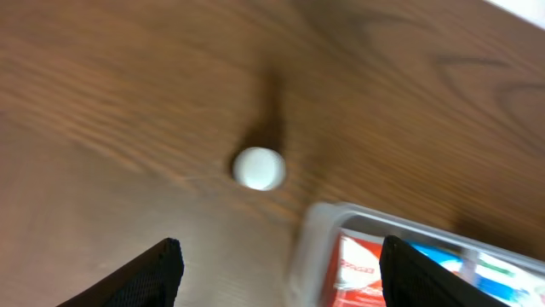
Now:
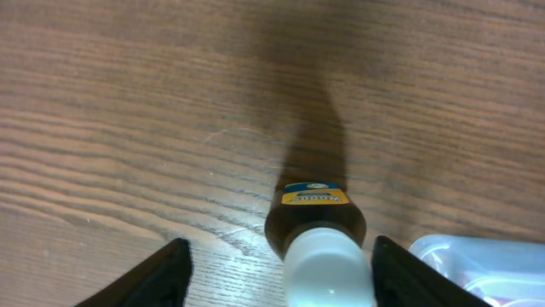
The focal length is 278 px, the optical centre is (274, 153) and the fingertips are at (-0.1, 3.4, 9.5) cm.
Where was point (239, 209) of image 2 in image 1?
[205, 162]
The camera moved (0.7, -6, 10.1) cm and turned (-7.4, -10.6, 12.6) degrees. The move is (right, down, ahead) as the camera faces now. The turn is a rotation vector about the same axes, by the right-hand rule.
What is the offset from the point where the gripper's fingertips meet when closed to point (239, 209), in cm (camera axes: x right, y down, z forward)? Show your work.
In image 1: (205, 162)
Lens distortion: small
Corrected for the turn = (205, 162) rotated by (7.4, 10.6, -12.6) degrees = (257, 135)
Parallax in y = 135 − 209 = -74 px
Pixels from centre = 135 − 153 = -18 px
Depth = (focal length × move down − pixels from centre × move ahead) ÷ parallax = (278 × (-6) − (-18) × 10.1) ÷ (-74) = (-1668 − (-181.8)) ÷ (-74) = -1486.2 ÷ (-74) = 20.1 cm
Right of the camera = (x − centre x) × depth ÷ focal length = (239 − 274) × 20.1 ÷ 278 = -2.5 cm
Down from the camera = (y − centre y) × depth ÷ focal length = (209 − 153) × 20.1 ÷ 278 = 4.0 cm
From the fingertips = (right, down, depth) − fingertips = (-2.5, 4.0, 20.1) − (-0.1, 3.4, 9.5) = (-2.4, 0.6, 10.6) cm
Between the fingers? no
